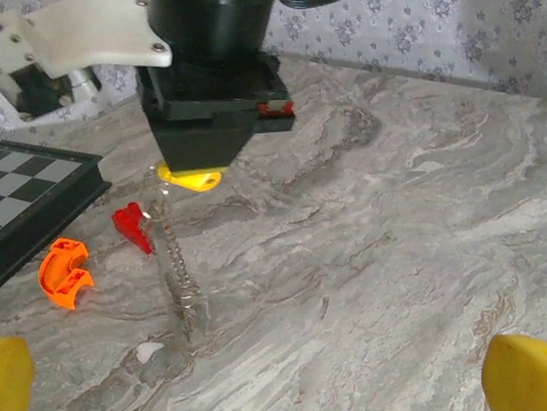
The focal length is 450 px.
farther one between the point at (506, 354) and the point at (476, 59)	point at (476, 59)
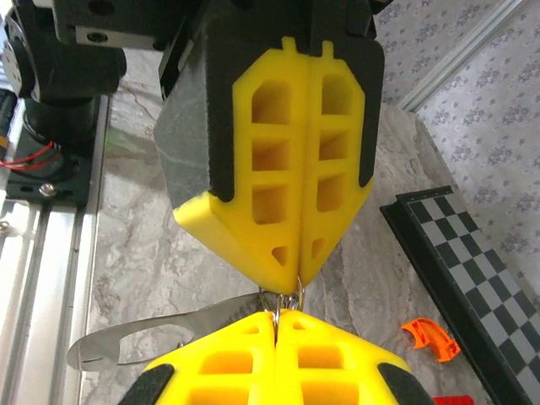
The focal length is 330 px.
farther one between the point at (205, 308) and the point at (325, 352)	point at (205, 308)
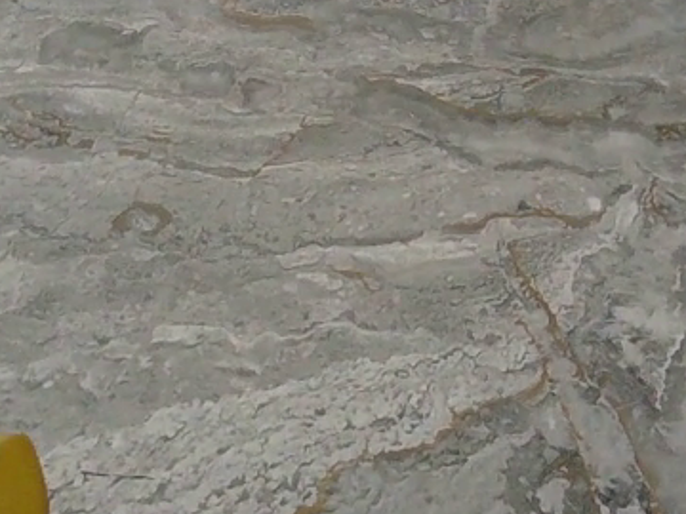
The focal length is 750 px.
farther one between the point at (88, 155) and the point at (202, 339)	point at (88, 155)
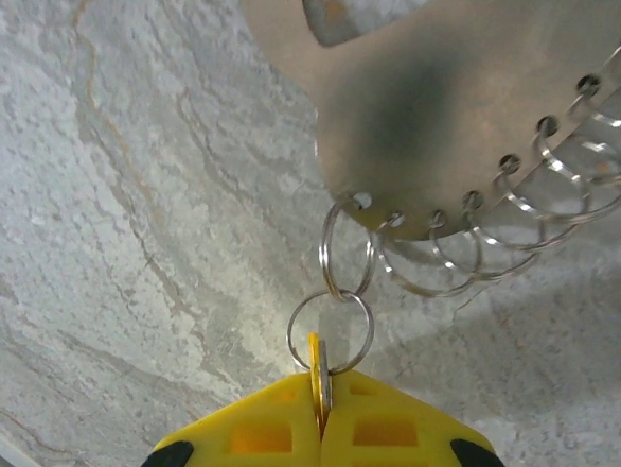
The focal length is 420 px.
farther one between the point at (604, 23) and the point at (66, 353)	point at (66, 353)
